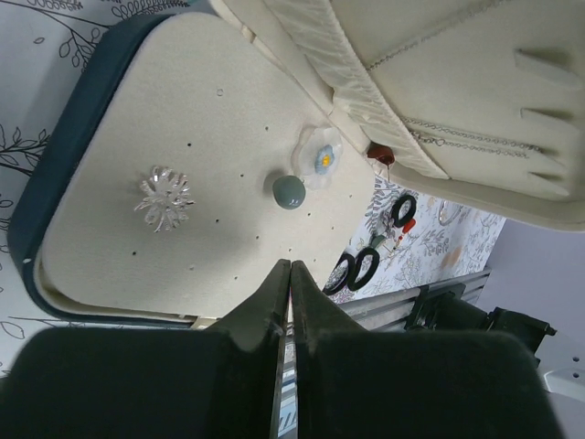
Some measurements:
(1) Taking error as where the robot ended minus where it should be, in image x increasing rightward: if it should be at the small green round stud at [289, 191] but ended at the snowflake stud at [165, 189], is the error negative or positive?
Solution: negative
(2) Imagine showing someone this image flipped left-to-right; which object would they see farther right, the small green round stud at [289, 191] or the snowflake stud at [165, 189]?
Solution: the snowflake stud
